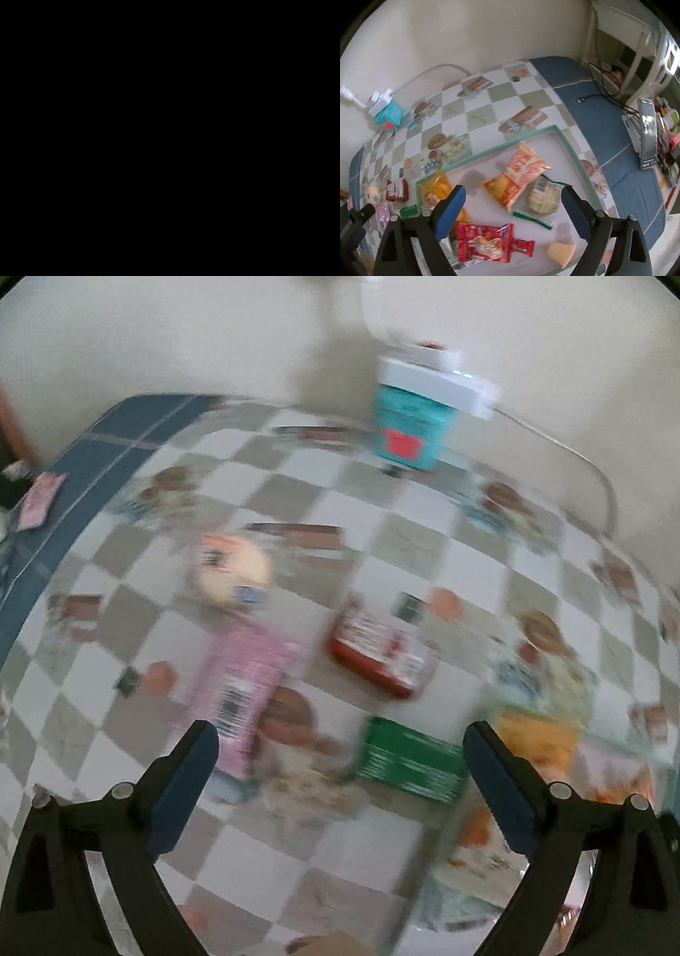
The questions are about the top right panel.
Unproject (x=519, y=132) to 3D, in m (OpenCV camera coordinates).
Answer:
(0.015, -0.033, 0.254)

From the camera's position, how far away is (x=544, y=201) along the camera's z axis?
178mm

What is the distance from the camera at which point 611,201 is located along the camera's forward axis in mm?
181

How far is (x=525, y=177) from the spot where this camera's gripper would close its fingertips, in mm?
55

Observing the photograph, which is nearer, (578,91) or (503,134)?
(503,134)

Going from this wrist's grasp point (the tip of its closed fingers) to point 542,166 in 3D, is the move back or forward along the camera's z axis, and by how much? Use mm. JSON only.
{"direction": "forward", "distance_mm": 59}

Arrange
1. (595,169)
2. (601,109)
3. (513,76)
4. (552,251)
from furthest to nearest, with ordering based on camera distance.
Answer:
(513,76) > (601,109) > (595,169) > (552,251)

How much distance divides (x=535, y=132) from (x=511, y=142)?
1.73 inches

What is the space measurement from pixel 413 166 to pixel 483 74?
32.2cm

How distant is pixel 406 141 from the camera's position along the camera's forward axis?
279 millimetres

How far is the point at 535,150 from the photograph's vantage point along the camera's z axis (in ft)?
0.769

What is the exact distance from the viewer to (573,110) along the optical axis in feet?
0.883

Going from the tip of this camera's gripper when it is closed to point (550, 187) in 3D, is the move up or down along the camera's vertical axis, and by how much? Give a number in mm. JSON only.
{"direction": "down", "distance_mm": 21}

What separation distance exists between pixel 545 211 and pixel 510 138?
0.148 m

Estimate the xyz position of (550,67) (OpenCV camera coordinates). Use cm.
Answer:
(12.2, -26.3, 34.4)

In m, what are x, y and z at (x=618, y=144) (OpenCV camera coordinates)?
(0.240, -0.010, 0.225)

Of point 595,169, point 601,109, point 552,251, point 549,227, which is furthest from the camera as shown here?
point 601,109

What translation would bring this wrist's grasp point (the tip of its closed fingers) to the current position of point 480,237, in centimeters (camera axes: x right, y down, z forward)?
(-4.5, 8.5, 1.7)

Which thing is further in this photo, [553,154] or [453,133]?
[453,133]

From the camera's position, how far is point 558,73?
0.328m

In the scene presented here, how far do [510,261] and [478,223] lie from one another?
0.289 feet

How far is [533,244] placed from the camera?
0.499 feet

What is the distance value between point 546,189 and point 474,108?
0.783 ft

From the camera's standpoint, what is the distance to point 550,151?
0.231m

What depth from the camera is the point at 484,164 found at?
0.233 m

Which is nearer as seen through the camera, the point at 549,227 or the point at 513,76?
the point at 549,227

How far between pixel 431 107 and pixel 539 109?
305 millimetres
